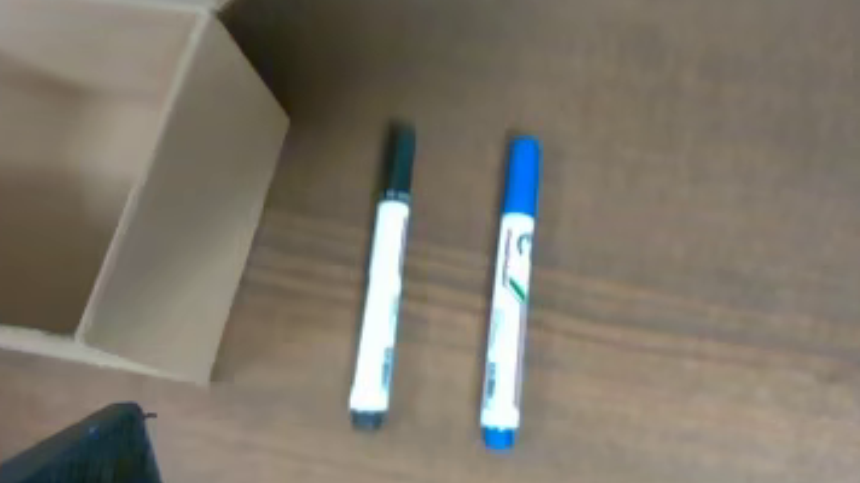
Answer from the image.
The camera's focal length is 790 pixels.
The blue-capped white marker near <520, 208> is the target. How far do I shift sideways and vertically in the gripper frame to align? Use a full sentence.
The sideways and vertical offset from the gripper's axis to the blue-capped white marker near <520, 208> is 0.9 cm to the left and 10.1 cm down.
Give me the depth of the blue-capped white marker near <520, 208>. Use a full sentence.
From the viewpoint of this photo, the blue-capped white marker near <520, 208> is 36.3 cm away.
